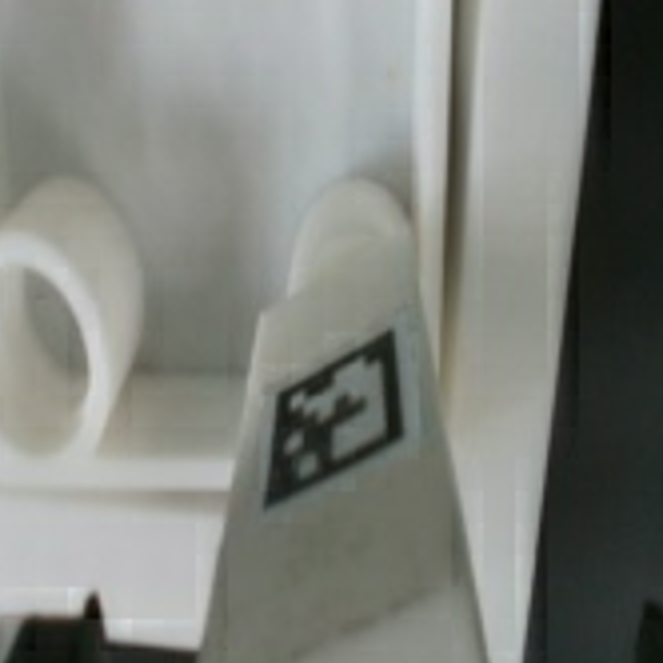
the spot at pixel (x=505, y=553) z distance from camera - 0.143 metres
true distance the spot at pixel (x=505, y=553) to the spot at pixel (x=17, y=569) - 0.113 metres
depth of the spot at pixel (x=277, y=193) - 0.157 metres
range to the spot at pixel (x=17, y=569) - 0.148 metres
